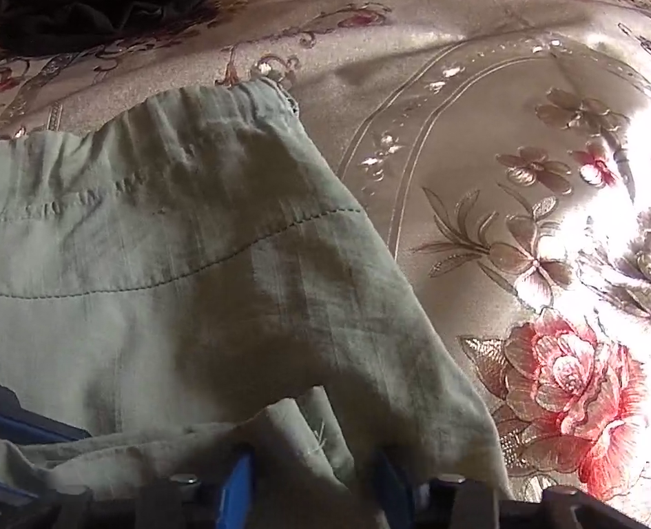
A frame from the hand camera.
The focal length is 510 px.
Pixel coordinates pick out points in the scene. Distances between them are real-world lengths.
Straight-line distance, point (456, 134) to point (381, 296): 14.8 centimetres.
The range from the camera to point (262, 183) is 21.0 centimetres.
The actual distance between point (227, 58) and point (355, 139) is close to 11.6 centimetres.
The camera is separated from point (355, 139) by 27.2 centimetres.
